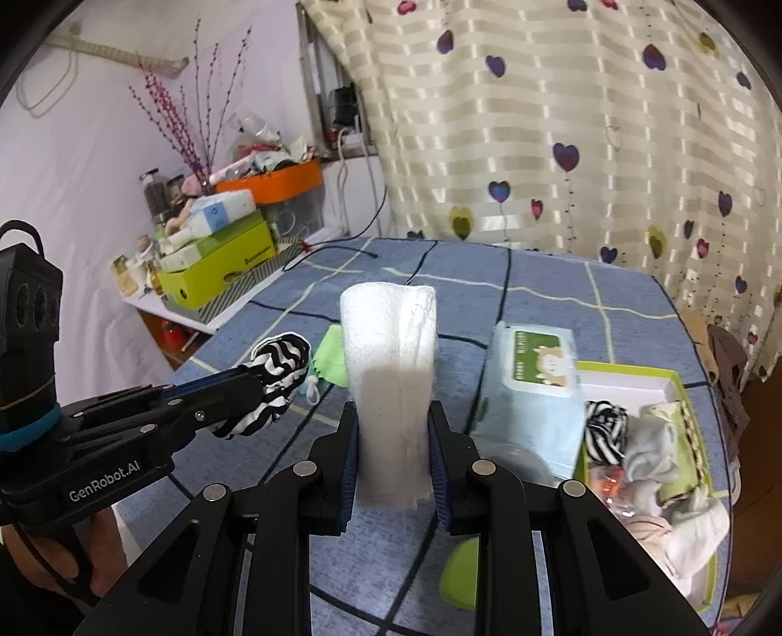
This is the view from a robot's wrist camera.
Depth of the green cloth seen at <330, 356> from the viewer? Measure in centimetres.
36.9 centimetres, roughly.
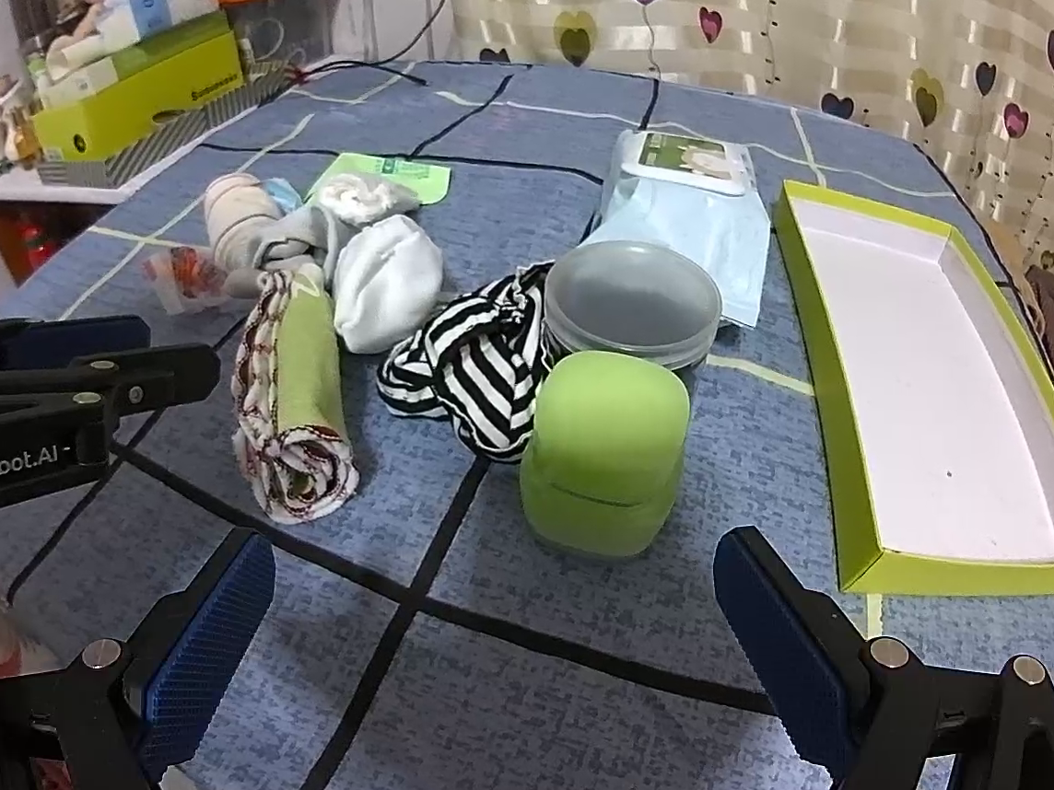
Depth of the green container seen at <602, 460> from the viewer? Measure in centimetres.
15.9 centimetres, roughly.
